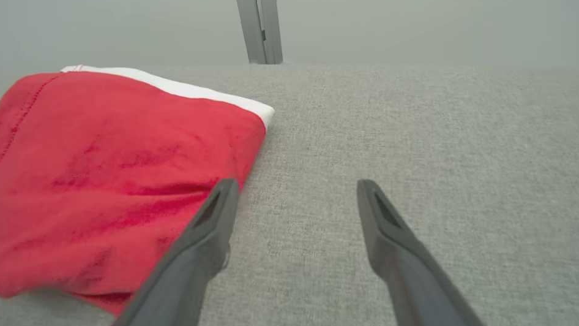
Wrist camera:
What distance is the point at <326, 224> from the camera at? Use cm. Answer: 16.9
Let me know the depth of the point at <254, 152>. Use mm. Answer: 201
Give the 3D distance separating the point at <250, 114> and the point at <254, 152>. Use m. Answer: 0.028
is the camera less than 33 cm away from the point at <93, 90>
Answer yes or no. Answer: Yes.
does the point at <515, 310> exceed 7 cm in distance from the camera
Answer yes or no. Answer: Yes.
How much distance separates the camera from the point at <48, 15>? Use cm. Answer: 65.6
